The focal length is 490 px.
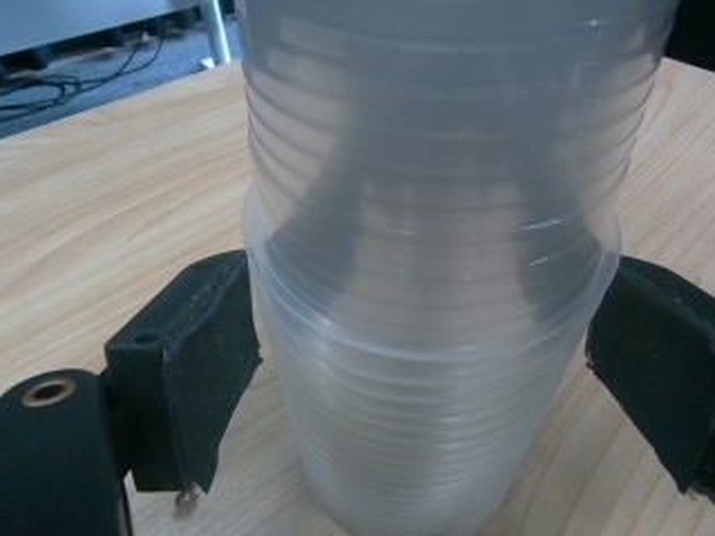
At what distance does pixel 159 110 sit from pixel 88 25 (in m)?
1.360

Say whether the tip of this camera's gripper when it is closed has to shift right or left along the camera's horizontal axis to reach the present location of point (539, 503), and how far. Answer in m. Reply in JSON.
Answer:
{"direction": "right", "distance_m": 0.042}

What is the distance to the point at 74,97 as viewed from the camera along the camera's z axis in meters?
1.621

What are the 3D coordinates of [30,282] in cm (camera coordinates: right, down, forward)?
(-14.6, 0.7, 22.2)

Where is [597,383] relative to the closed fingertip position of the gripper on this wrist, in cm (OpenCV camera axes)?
(7.5, 3.5, 6.3)

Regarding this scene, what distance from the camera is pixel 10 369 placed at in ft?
0.626

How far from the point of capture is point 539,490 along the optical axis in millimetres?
150

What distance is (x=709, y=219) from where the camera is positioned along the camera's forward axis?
0.773 feet

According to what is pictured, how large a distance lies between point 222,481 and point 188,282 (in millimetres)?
98

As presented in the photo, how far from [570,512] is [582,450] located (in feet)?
0.071

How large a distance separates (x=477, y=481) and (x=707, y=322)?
0.059 meters

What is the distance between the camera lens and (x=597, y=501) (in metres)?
0.147

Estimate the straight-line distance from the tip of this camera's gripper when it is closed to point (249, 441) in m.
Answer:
0.090

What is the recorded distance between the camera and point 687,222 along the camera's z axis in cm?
23.5

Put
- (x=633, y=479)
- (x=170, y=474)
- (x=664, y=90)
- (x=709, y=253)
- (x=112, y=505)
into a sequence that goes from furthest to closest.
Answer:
(x=664, y=90) → (x=709, y=253) → (x=633, y=479) → (x=170, y=474) → (x=112, y=505)

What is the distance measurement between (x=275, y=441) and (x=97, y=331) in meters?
0.092

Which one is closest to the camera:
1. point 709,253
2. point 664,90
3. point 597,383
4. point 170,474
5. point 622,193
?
point 170,474

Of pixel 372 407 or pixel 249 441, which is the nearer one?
pixel 372 407

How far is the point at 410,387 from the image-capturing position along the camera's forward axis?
0.253 feet

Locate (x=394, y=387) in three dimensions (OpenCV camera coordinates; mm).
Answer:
(6, 19, 78)

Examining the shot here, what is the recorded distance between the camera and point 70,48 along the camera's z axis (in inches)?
70.66

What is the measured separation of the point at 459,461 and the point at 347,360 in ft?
0.118

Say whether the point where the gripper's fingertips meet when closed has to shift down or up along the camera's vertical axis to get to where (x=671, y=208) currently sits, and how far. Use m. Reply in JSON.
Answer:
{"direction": "up", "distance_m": 0.038}

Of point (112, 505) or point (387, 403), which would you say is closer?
point (112, 505)

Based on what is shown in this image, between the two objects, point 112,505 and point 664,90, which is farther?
point 664,90

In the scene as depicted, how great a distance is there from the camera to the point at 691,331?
7.1 cm

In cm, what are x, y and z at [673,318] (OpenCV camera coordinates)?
(5.0, 0.8, 7.4)
